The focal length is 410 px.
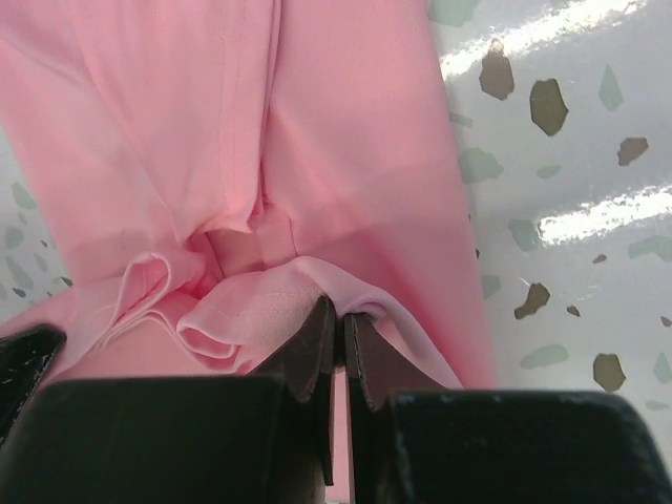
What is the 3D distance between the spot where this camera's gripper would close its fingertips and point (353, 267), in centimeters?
4.2

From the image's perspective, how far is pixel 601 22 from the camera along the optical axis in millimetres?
140

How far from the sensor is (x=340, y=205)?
181 mm

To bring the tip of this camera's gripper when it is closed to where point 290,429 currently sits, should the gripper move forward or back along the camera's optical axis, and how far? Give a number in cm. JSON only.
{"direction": "back", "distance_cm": 10.3}

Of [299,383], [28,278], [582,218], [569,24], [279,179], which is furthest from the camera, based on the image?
[28,278]

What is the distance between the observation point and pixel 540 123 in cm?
15.6

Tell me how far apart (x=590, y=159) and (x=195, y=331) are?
171 mm

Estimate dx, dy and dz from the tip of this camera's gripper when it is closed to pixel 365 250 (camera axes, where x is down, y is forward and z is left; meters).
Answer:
(-0.021, 0.034, -0.011)

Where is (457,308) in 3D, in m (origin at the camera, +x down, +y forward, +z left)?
(0.022, 0.180, -0.049)

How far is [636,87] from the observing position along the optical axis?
143 millimetres

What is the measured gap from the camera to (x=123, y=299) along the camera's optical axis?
0.188 m

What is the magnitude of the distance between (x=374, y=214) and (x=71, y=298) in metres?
0.154

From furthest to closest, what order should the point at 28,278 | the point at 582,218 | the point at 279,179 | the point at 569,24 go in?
the point at 28,278 > the point at 279,179 > the point at 582,218 > the point at 569,24

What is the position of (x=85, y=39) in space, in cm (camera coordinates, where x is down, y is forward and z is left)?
(-10.1, 18.7, 11.9)

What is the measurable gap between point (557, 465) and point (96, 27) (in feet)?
0.766

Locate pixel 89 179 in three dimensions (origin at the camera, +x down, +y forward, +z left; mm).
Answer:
(-44, 226, 141)

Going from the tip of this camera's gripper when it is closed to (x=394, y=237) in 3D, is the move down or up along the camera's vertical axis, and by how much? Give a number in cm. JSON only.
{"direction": "up", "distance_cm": 2.7}

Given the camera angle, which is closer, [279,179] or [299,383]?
[299,383]

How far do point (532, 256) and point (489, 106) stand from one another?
0.212 ft

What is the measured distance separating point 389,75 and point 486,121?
0.042m

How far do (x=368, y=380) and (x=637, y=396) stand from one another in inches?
6.72

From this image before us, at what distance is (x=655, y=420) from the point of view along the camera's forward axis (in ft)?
0.603

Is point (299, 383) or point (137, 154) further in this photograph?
point (137, 154)

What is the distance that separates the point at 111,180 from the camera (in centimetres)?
22.2

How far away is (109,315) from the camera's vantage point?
7.50 inches

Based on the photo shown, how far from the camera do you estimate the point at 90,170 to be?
8.81 inches
